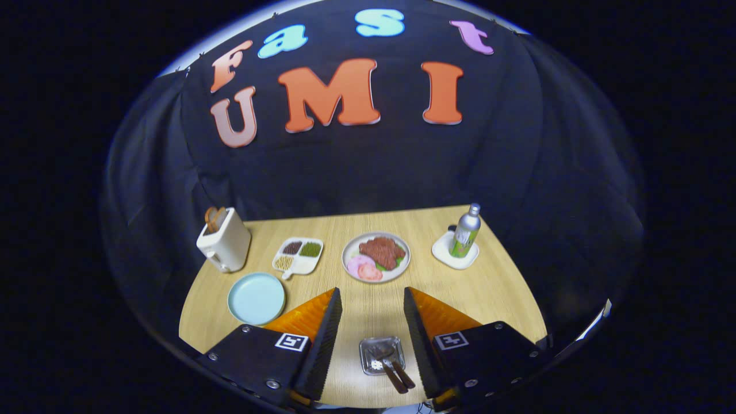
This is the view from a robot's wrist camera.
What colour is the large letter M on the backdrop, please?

Orange

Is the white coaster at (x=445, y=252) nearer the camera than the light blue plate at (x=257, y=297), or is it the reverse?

Between the white coaster at (x=445, y=252) and the light blue plate at (x=257, y=297), the lens is nearest to the light blue plate.

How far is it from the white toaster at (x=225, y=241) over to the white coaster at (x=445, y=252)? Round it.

The distance separating the white toaster at (x=225, y=241) and the white coaster at (x=445, y=252) is roughly 71cm.

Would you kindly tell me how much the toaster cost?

I'm afraid the photo can't show what the toaster cost.

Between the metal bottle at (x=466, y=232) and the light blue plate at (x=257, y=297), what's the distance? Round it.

From the metal bottle at (x=466, y=232) to the light blue plate at (x=257, y=297) it is 63cm.

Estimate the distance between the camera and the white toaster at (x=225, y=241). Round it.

Looking through the camera, the white toaster at (x=225, y=241) is about 46cm away.

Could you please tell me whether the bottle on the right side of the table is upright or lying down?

Upright

